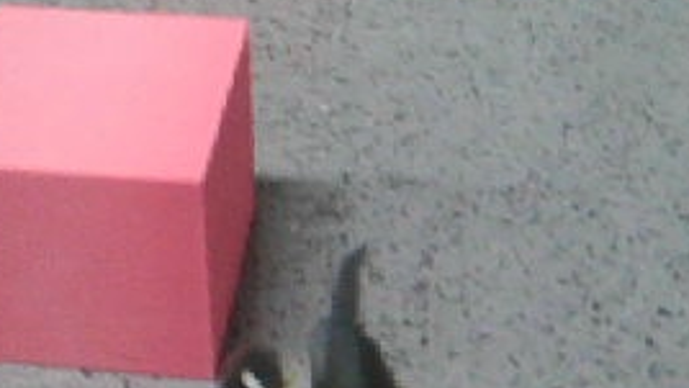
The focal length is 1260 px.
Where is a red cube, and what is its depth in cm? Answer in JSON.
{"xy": [80, 163], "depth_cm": 25.6}
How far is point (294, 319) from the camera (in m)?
0.300
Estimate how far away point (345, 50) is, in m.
0.392
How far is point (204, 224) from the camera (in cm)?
25.7
